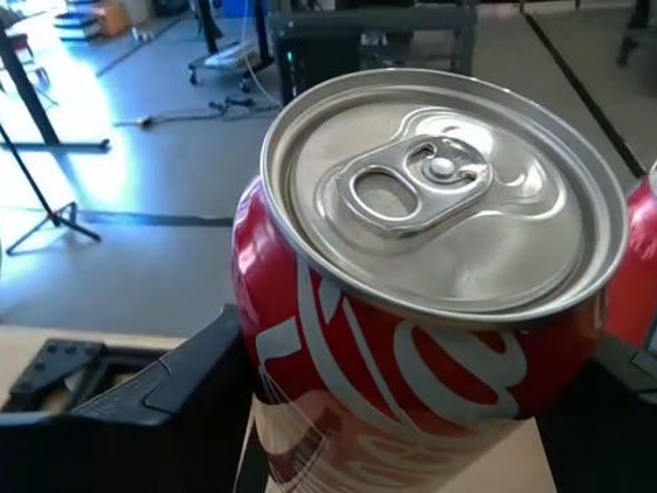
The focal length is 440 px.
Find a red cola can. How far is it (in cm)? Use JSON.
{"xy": [430, 228], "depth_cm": 7.3}
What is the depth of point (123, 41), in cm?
436.7
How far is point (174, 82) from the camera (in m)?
3.468
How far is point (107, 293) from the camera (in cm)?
179.5
